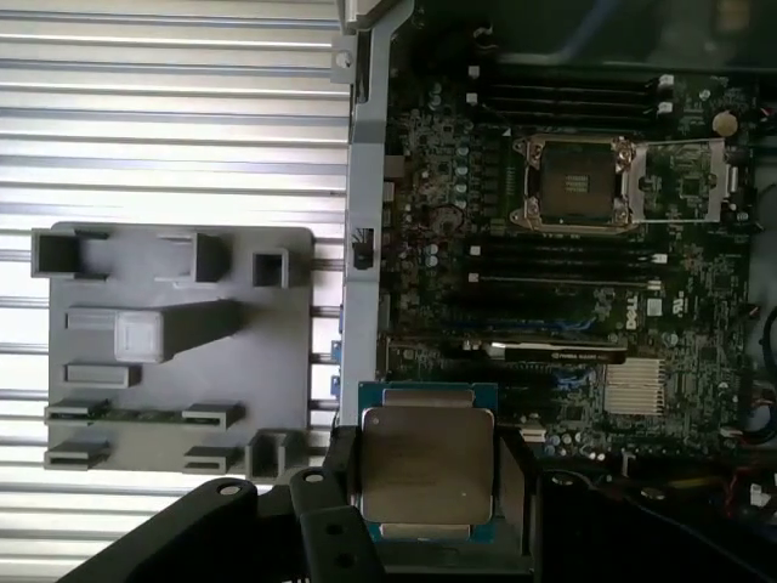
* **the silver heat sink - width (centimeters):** 4.8
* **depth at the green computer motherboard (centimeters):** 37.7
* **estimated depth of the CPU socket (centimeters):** 37.5
